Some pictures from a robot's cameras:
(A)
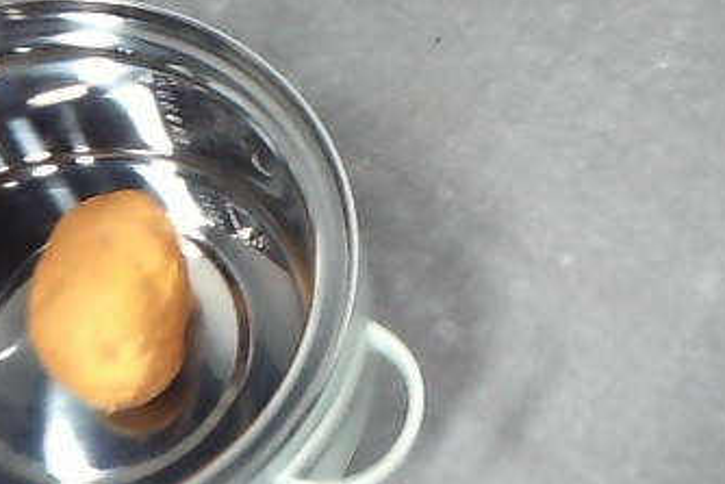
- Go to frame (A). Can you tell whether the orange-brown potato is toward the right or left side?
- Left
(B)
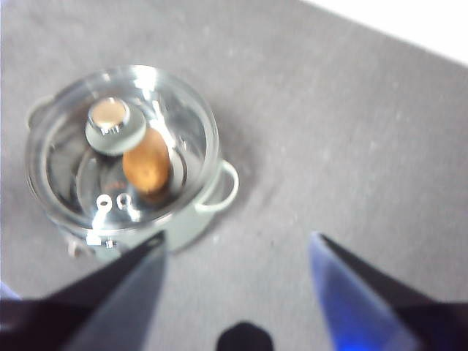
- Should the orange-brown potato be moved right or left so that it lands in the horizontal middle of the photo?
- Right
